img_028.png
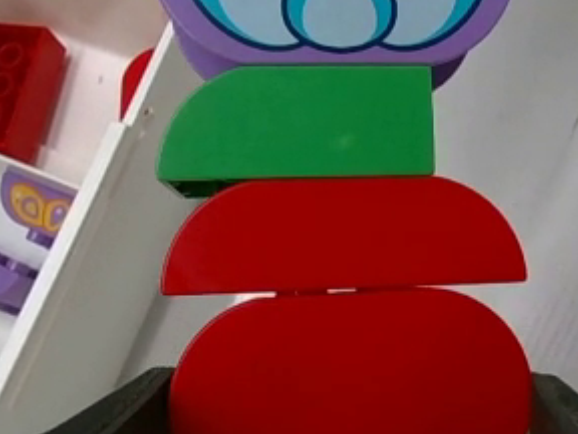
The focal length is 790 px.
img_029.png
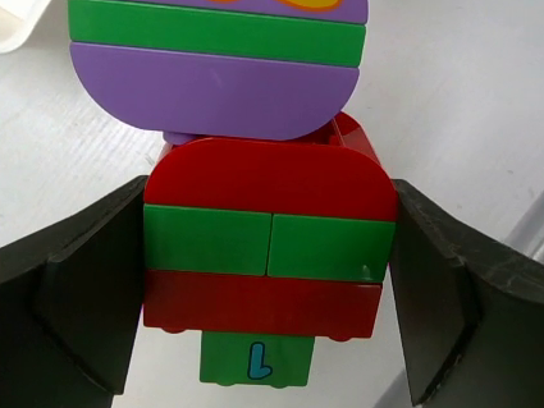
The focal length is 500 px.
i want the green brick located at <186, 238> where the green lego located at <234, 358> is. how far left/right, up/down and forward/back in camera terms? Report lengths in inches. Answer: 0.4 right / 1.4 down / 0.6 forward
